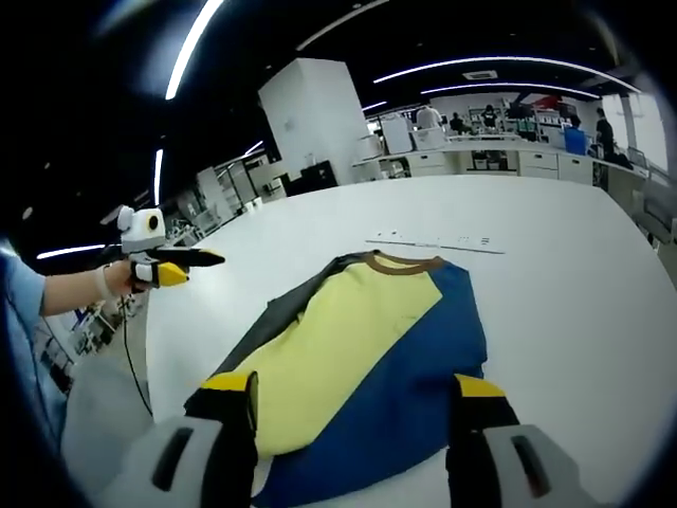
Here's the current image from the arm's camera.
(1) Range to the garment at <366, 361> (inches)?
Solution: About 8.8 inches from the camera.
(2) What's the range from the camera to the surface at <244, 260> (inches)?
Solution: The depth is 25.6 inches.
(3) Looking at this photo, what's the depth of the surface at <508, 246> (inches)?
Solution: About 12.6 inches.
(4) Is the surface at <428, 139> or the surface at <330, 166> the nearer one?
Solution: The nearer one is the surface at <428, 139>.
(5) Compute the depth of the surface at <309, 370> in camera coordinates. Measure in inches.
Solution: The surface at <309, 370> sits about 9.2 inches away.
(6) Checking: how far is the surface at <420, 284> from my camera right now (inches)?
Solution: The depth is 12.1 inches.
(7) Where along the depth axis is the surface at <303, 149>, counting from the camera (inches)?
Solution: Approximately 106.8 inches.
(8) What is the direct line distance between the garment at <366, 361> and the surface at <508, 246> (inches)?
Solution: It comes to 12.2 inches.
